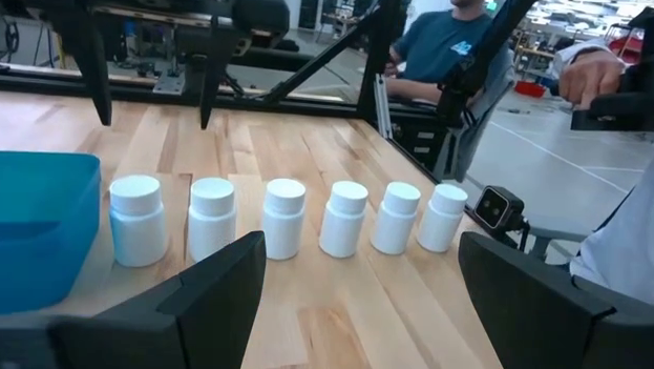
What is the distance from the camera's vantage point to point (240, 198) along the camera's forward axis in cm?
41.2

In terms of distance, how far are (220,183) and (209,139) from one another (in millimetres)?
280

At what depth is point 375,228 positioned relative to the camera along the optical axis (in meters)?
0.372

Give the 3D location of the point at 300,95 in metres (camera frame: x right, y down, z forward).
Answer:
(-0.064, -0.218, 0.836)

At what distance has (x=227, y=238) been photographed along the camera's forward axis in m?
0.304

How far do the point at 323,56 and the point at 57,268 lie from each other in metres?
0.668

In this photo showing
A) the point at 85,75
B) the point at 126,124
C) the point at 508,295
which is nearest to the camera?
the point at 508,295

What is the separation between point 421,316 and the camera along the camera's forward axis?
0.301 meters

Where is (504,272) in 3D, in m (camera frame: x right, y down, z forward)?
(0.043, 0.022, 0.082)

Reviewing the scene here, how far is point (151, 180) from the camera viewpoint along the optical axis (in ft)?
0.927

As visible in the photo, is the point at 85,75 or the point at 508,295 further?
the point at 85,75

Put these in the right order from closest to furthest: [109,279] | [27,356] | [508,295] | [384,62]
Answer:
[27,356], [508,295], [109,279], [384,62]

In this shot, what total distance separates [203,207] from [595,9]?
5.039m

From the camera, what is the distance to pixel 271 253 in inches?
12.95

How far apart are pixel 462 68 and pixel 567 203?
1.987 m

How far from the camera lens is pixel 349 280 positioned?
1.063 feet

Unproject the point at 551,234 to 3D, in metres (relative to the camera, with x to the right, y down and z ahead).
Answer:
(0.686, 0.154, 1.015)

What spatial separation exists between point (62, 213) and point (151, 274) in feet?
0.404

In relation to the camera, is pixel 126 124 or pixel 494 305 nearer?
pixel 494 305

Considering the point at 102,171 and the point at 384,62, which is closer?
the point at 102,171

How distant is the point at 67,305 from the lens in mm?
250

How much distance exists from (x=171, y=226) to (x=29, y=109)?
0.392 meters

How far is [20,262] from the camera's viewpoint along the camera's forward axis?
221mm
